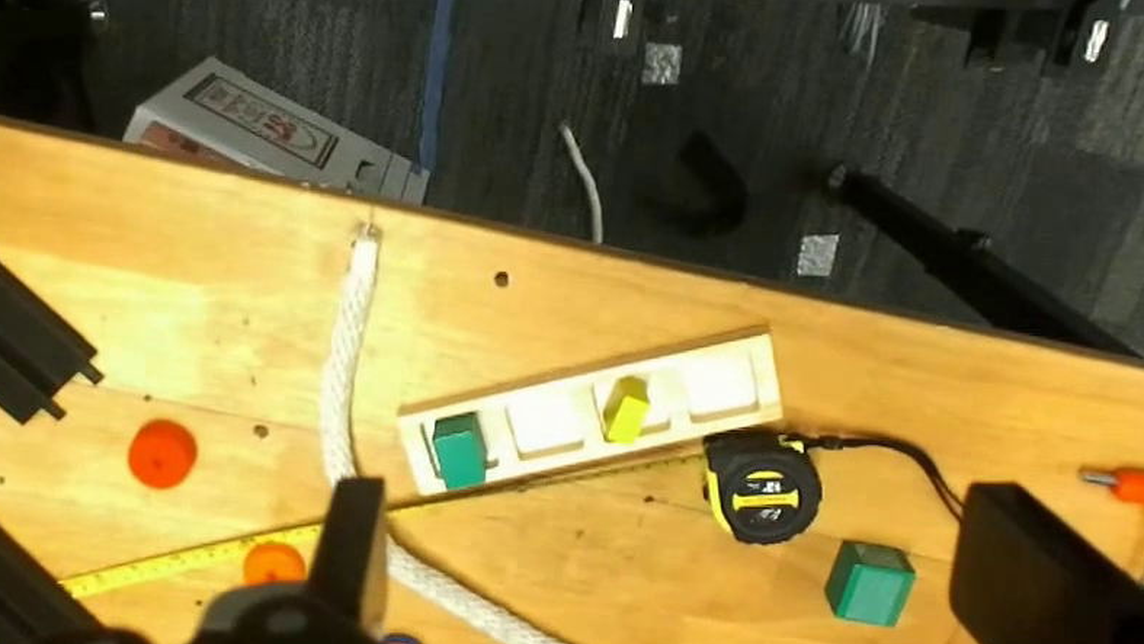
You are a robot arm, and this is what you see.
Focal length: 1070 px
Across the image, toward the wooden tray at x=548, y=419, which way does the black-and-yellow tape measure need to go? Left or right?
Left
The green block at x=871, y=583 stays where it is. Does the yellow block at x=625, y=410 need to move up or down in the image to get there?
Down
To get the wooden tray at x=548, y=419 over to the green block at x=871, y=583, would it have to go right or left in the image?
Right
If you use the green block at x=871, y=583 as a reference, is the yellow block at x=625, y=410 on the left or the right in the photo?
Left
The black-and-yellow tape measure wider than 4 centimetres? Reply YES or NO.
YES
